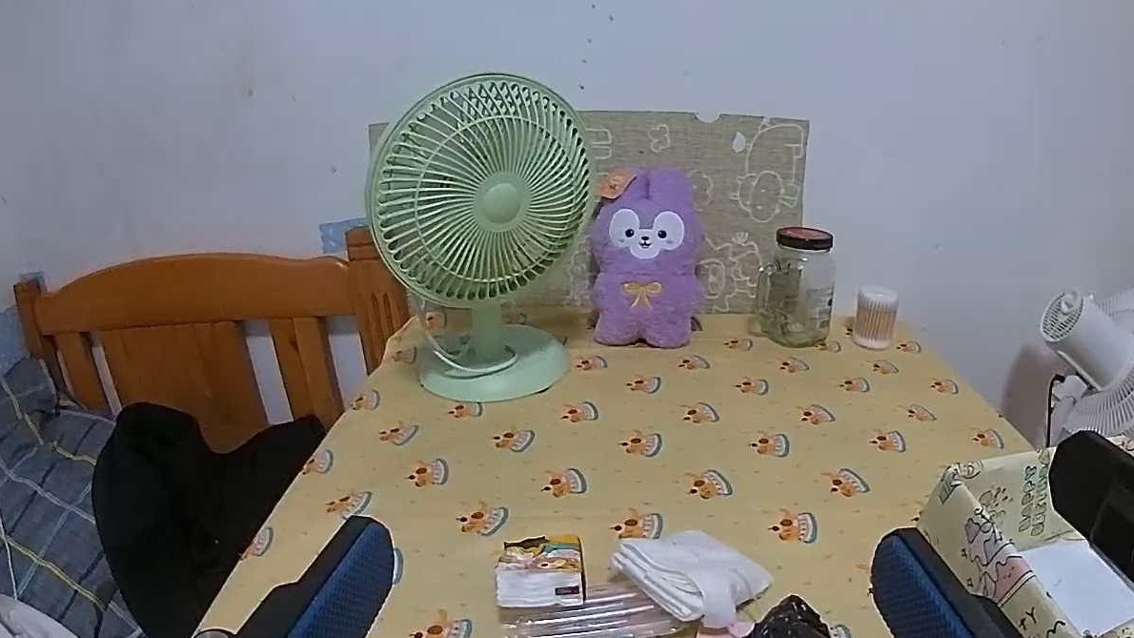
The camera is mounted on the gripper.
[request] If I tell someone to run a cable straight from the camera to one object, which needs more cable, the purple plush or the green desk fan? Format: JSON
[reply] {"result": "the purple plush"}
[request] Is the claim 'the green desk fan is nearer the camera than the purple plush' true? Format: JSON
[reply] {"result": "yes"}
